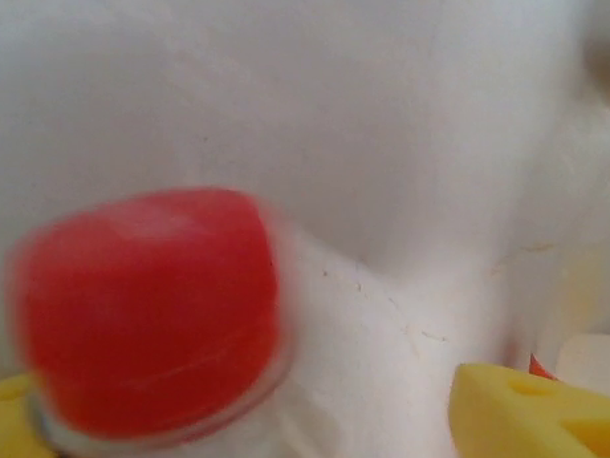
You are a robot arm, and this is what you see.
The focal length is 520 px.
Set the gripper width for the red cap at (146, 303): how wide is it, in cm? 4.2 cm
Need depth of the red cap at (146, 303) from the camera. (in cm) The camera is 7.6 cm from the red cap at (146, 303).
